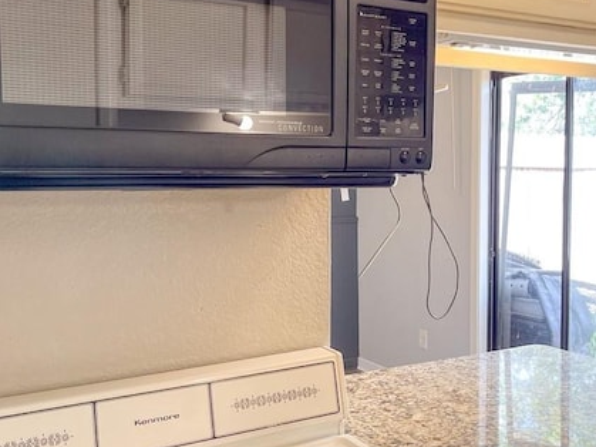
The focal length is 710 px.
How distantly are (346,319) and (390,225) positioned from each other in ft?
2.12

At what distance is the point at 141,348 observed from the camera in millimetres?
1125

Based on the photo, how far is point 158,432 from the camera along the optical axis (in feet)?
3.47

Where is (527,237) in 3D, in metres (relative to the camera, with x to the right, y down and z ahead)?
(1.23, 0.07, 3.76)

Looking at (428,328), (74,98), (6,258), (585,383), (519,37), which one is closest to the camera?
(74,98)

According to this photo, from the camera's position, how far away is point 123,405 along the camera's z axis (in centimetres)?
104

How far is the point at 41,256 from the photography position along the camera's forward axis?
3.44 feet

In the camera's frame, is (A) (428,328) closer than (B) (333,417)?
No

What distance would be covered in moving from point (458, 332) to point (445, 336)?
4.7 inches

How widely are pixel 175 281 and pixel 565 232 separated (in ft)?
9.55

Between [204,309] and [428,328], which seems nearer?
[204,309]

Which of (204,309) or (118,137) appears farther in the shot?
(204,309)

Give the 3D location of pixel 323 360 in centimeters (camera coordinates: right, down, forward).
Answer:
(4, 23, 120)

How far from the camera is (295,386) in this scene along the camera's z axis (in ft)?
3.84

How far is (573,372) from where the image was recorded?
1.62 m

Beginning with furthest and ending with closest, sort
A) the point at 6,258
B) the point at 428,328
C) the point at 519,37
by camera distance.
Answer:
the point at 428,328 → the point at 519,37 → the point at 6,258

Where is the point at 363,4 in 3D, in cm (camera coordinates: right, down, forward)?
(9, -29, 93)

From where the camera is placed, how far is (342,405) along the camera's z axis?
1.20m

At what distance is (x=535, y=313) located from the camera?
3776 millimetres

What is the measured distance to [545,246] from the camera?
3.70 meters

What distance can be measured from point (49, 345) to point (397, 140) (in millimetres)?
583

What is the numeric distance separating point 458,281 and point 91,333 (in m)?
2.98

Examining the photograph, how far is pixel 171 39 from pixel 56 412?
53 centimetres
